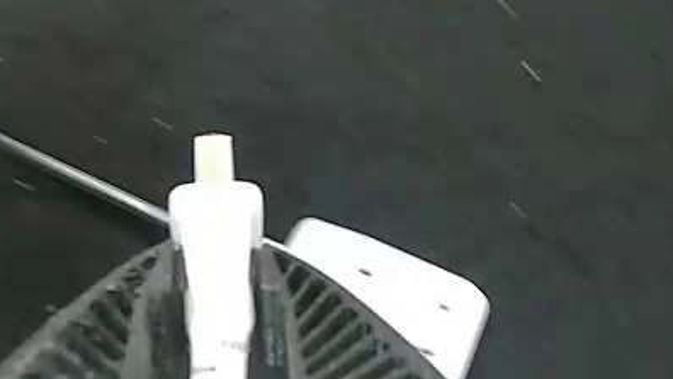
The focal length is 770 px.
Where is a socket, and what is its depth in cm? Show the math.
Position in the image: (395, 288)
Endpoints: (319, 220), (476, 344)
Apparent size = √((476 - 319)² + (344 - 220)²) = 200 px
Actual size ≈ 5.0 cm
Depth = focal length · actual size / apparent size = 770 · 5.0 / 200 = 19.2 cm
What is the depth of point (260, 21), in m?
0.223
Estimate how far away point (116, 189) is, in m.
0.201
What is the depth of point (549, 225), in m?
0.217
